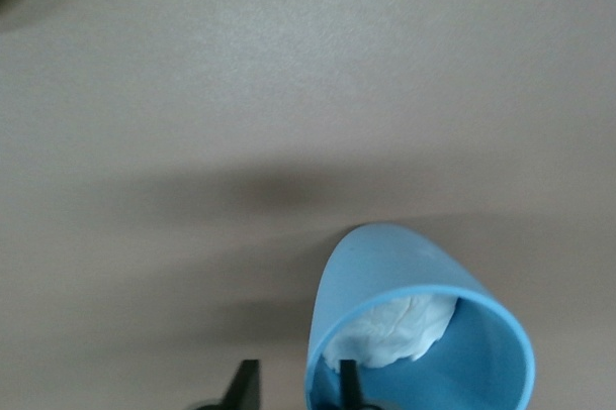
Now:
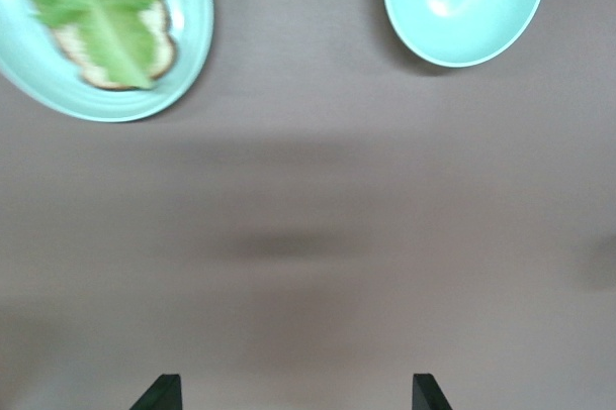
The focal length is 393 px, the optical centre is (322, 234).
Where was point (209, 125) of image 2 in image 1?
[100, 26]
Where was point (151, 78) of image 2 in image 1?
out of view
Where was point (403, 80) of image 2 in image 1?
out of view
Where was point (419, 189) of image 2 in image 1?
[551, 115]
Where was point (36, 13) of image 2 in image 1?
out of view
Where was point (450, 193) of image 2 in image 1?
out of view
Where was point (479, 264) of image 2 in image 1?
out of view
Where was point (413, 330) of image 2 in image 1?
[551, 395]
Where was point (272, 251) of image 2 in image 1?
[270, 279]
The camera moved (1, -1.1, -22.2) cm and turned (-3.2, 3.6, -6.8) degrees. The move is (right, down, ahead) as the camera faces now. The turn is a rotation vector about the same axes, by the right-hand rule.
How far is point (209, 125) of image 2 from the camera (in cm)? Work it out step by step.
Match in image 1: (100, 26)
Lens distortion: small
With the camera's turn undone = (100, 26) rotated by (3.2, -3.6, 6.8) degrees = (88, -40)
Parallax in y = -40 - 125 = -165 px
Pixels from centre = -40 - 234 = -274 px
Depth = (focal length × move down - pixels from centre × move ahead) / parallax = (393 × (-1.1) - (-274) × (-22.2)) / (-165) = (-432.3 - 6082.8) / (-165) = -6515.1 / (-165) = 39.5 cm
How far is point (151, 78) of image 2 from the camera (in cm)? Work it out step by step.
Match in image 1: out of view, so can't triangulate
Estimated depth ≈ 35.3 cm
